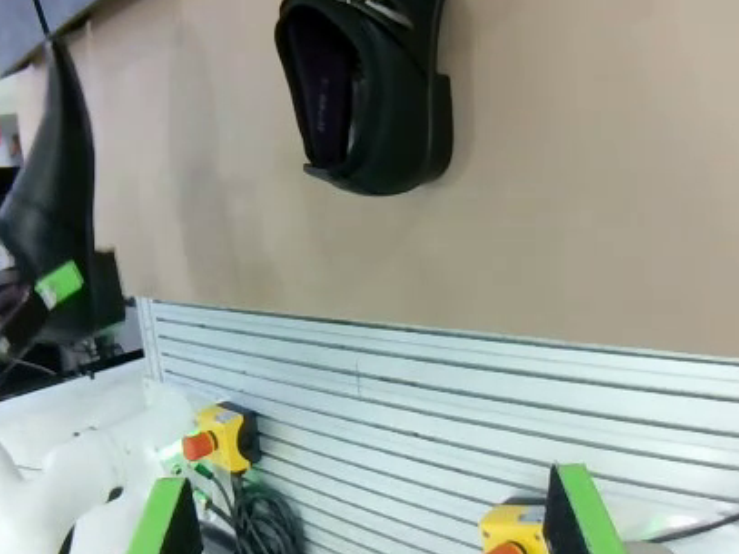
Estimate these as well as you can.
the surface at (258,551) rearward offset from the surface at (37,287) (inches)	16.8
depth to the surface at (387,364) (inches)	28.2
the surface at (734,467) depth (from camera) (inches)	18.4
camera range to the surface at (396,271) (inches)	19.7
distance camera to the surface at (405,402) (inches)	28.0
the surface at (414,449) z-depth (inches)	28.2
